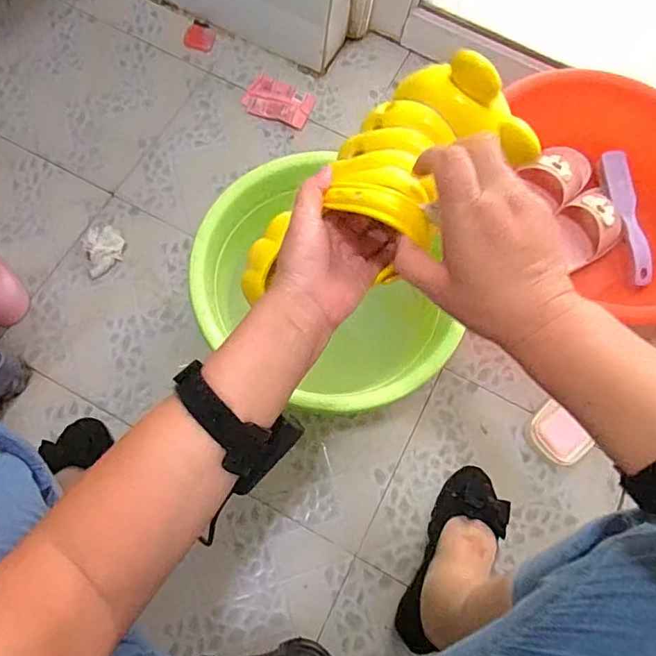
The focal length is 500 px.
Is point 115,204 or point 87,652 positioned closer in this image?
point 87,652

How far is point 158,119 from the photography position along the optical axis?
0.853m

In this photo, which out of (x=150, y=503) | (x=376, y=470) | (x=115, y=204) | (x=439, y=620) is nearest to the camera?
(x=150, y=503)

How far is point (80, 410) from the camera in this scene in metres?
0.683

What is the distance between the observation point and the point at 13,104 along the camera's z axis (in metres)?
0.841

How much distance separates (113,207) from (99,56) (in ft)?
1.058

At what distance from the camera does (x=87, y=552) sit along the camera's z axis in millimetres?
280

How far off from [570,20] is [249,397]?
0.809 meters

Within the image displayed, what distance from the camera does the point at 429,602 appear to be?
1.962 ft

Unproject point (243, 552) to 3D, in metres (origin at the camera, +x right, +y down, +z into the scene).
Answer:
(-0.115, 0.301, 0.656)

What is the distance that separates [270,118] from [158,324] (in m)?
0.417

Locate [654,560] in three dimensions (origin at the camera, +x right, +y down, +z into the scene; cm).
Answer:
(19.4, 13.9, 30.9)

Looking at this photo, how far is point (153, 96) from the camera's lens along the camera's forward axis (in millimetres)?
868

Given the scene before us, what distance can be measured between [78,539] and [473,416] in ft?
1.925

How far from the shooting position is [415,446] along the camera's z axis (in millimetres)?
726

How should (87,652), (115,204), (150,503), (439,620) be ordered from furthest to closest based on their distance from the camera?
(115,204), (439,620), (150,503), (87,652)

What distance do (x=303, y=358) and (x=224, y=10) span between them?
868 millimetres

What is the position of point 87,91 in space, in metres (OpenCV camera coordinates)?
(-0.430, -0.419, 0.862)

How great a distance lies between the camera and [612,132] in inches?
32.94

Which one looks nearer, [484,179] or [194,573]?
[484,179]

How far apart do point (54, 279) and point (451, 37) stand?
0.796 metres

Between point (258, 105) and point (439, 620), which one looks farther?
point (258, 105)

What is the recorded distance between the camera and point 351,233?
1.341 ft
